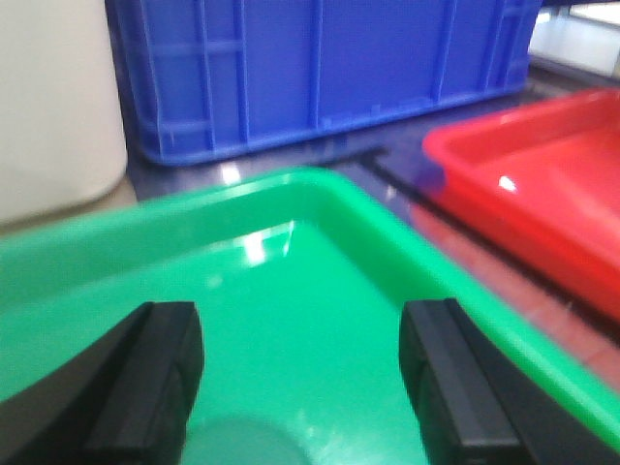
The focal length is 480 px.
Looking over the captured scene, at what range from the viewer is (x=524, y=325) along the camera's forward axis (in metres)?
0.202

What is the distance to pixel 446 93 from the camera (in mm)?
476

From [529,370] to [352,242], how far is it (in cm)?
11.4

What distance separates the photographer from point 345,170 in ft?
1.236

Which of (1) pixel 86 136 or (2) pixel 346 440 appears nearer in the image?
(2) pixel 346 440

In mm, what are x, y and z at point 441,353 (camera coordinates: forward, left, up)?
(93, -28, -28)

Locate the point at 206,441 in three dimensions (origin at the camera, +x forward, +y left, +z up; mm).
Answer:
(191, 36, -92)

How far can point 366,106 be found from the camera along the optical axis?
0.437m

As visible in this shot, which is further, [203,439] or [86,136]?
[86,136]

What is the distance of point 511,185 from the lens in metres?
0.357

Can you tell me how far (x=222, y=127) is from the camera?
0.373m

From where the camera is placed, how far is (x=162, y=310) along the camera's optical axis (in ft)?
0.360

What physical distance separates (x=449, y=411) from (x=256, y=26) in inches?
12.63

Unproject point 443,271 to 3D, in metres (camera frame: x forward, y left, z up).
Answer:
(0.228, -0.070, -0.029)

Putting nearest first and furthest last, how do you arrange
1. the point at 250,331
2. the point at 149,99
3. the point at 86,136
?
the point at 250,331 → the point at 86,136 → the point at 149,99

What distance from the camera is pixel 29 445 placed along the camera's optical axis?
0.204ft

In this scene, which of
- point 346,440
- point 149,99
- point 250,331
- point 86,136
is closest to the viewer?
point 346,440

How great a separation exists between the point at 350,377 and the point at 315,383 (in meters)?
0.016

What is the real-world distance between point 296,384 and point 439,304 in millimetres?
120

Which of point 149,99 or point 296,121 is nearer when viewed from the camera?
point 149,99

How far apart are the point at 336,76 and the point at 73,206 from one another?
9.04 inches

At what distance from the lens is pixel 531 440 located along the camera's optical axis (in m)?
0.068

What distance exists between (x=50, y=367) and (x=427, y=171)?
0.283 meters
